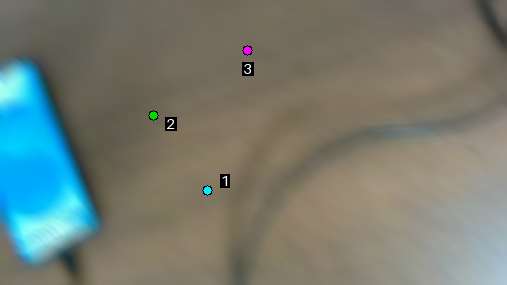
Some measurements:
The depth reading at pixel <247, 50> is 32.0 cm.
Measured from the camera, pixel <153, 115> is 32.8 cm away.
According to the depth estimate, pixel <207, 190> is 30.7 cm from the camera.
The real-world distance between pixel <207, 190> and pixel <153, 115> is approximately 7.6 cm.
